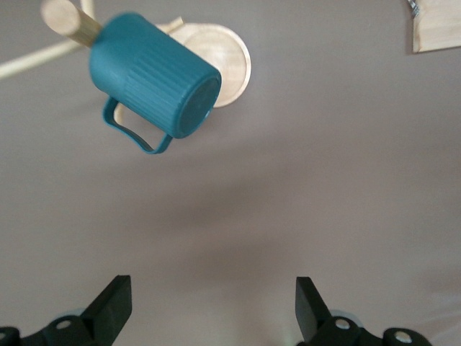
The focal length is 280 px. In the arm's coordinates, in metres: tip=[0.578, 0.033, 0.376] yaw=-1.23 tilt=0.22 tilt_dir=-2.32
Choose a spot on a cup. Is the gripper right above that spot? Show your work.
Cup: at (155, 86)
Spot straight below the gripper: (206, 153)
Offset right in the image ≈ -0.042 m
Offset up in the image ≈ 0.114 m
Image right, in the arm's axes = (cos(yaw), sin(yaw)) = (cos(-1.23), sin(-1.23)) = (0.334, -0.942)
Image up, in the arm's axes = (-sin(yaw), cos(yaw)) = (0.942, 0.334)
Move = offset right · image right + offset up · image up = -0.042 · (0.334, -0.942) + 0.114 · (0.942, 0.334) = (0.093, 0.078) m
New position = tip + move = (0.578, 0.033) + (0.093, 0.078) = (0.671, 0.111) m
Length of the move = √(0.093² + 0.078²) = 0.121 m
Lined up (within 0.02 m)? 0.121 ≥ 0.02, so no
